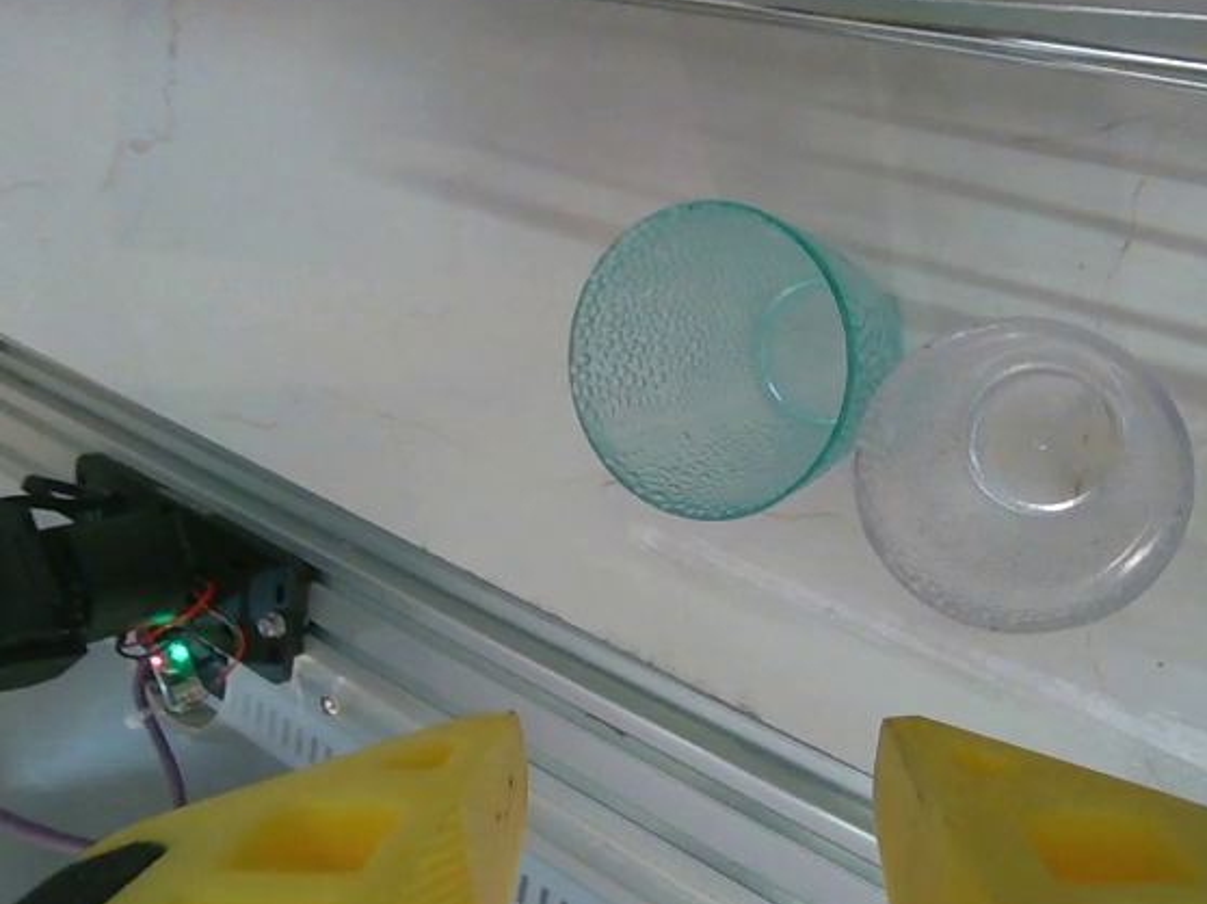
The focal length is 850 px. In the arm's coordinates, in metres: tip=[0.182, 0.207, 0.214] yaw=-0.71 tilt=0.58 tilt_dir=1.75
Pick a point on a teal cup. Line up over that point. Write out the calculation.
Teal cup: pixel (781, 375)
Where the gripper would land: (933, 543)
Offset right in the picture ≈ -0.070 m
Offset up in the picture ≈ 0.037 m
Picture right, in the arm's axes = (cos(yaw), sin(yaw)) = (cos(-0.71), sin(-0.71)) = (0.758, -0.652)
Picture up, in the arm's axes = (-sin(yaw), cos(yaw)) = (0.652, 0.758)
Move = offset right * picture right + offset up * picture up = -0.070 * (0.758, -0.652) + 0.037 * (0.652, 0.758) = (-0.029, 0.074) m
Target = tip + move = (0.182, 0.207) + (-0.029, 0.074) = (0.153, 0.281) m
Distance to move = sqrt((-0.029)^2 + 0.074^2) = 0.079 m
Lined up to begin with (within 0.02 m)? 0.079 >= 0.02, so no
